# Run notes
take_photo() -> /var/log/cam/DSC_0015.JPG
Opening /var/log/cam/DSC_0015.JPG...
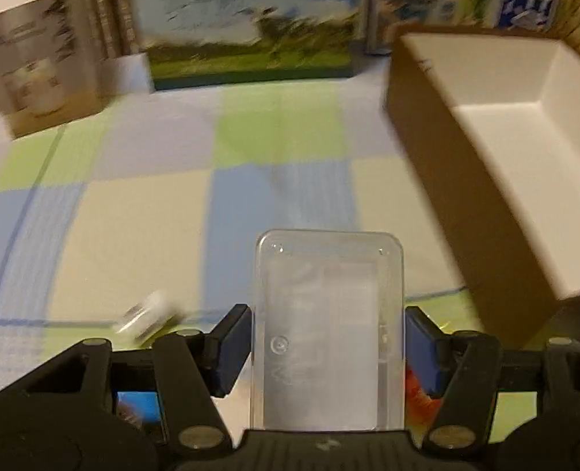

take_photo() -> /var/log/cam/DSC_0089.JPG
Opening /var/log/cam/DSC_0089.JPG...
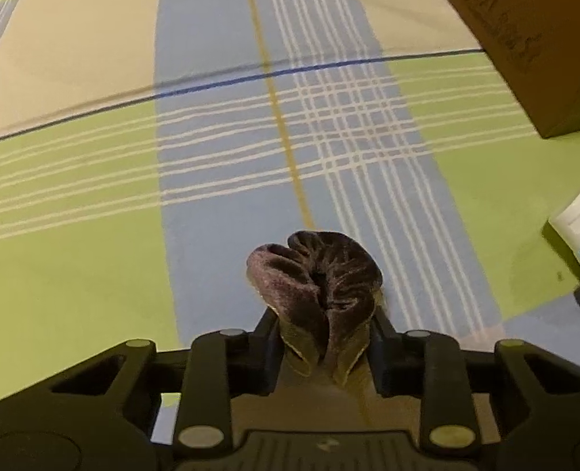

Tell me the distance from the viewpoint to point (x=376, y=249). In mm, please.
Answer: Roughly 202 mm.
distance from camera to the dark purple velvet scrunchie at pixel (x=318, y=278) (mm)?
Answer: Somewhere near 146 mm.
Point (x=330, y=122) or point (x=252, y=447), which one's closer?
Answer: Point (x=252, y=447) sits closer.
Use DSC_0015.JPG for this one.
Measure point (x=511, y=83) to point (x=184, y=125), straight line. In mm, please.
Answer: I get 423 mm.
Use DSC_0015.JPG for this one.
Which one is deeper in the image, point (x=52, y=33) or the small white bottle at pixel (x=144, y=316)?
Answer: The farther one is point (x=52, y=33).
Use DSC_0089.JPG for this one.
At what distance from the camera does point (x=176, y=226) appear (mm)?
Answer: Somewhere near 208 mm.
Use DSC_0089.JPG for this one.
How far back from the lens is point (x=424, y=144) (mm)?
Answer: Estimated at 227 mm.
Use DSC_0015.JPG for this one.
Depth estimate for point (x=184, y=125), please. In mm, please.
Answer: Point (x=184, y=125) sits about 492 mm away.
